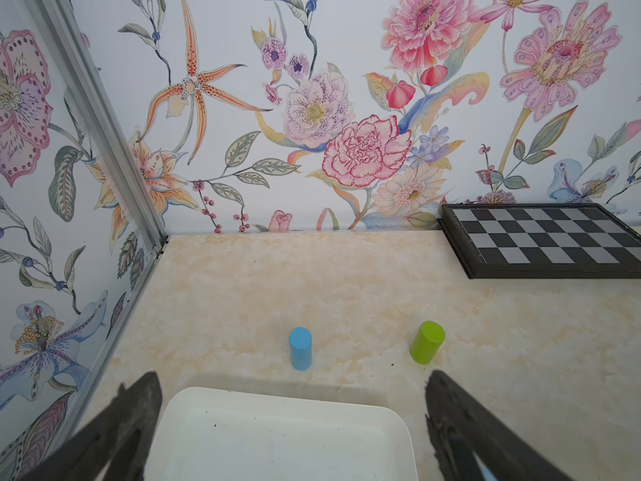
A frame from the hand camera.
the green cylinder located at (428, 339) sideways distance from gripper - Right: 6.6 inches
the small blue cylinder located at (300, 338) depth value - 13.6 inches
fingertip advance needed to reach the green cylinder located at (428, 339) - 7.3 inches
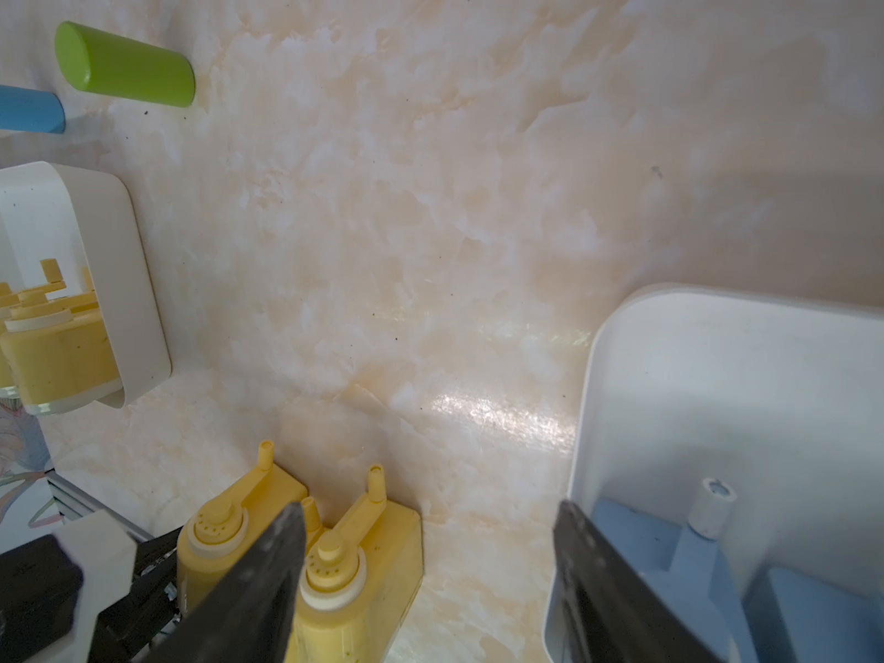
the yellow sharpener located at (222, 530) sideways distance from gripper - Left: 5.0 inches
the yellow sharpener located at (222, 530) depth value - 8.9 inches
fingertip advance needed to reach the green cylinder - 6.6 inches
